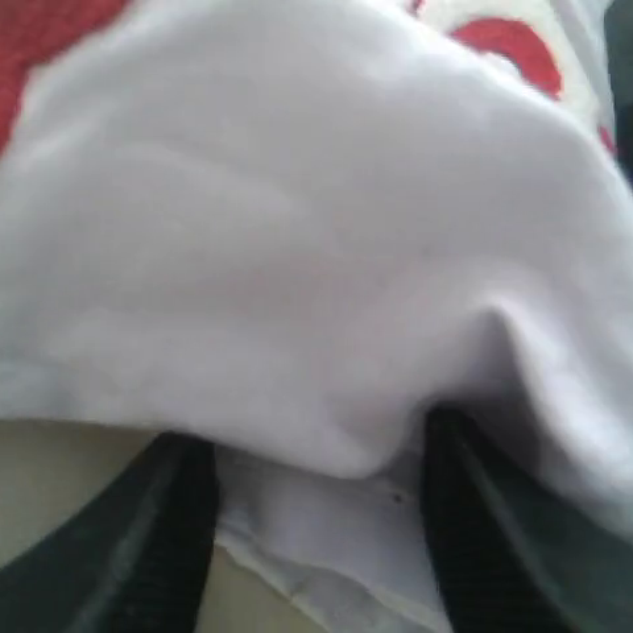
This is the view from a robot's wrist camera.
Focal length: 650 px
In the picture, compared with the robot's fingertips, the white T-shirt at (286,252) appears higher.
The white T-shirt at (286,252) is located 1.7 in from the end effector's fingertips.
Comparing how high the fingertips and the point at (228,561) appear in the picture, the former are higher.
